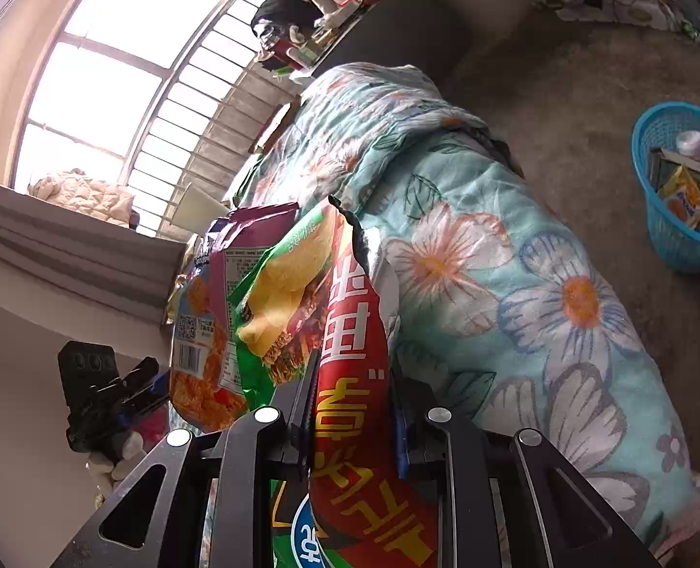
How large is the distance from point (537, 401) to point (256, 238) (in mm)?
212

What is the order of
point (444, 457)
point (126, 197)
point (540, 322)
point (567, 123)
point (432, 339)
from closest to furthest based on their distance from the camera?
point (444, 457) → point (540, 322) → point (432, 339) → point (567, 123) → point (126, 197)

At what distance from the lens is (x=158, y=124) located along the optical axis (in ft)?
5.319

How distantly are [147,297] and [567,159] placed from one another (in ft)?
5.831

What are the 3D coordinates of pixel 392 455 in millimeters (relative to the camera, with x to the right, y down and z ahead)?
(12, 51, 78)

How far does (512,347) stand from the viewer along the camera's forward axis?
9.4cm

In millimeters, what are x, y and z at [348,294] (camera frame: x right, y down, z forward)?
(0, 3, 99)

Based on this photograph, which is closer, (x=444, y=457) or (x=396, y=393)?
(x=444, y=457)

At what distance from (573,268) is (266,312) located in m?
0.156

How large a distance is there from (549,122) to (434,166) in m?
0.688

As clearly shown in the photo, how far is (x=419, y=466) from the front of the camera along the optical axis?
0.066m

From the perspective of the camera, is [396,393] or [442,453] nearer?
[442,453]

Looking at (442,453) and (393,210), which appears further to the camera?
(393,210)

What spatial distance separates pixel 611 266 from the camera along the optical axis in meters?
0.392

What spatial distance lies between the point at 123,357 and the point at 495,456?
150.3 centimetres

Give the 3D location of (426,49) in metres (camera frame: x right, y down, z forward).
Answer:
(0.262, -0.830, 0.791)

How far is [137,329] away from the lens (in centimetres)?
122.5

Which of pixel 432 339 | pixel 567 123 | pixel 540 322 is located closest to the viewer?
pixel 540 322

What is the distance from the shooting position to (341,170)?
19.3 centimetres

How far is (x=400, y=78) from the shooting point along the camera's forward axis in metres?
0.408

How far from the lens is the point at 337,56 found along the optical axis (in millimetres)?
737

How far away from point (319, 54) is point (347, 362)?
1.066 metres

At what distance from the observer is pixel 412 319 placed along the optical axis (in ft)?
0.426
